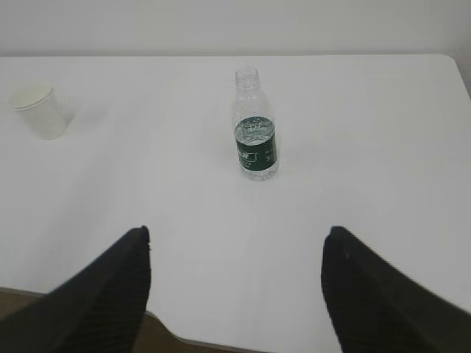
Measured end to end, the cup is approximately 9.6 centimetres.
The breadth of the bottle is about 5.7 centimetres.
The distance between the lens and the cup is 60.0 centimetres.
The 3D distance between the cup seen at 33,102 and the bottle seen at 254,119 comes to 38.1 centimetres.
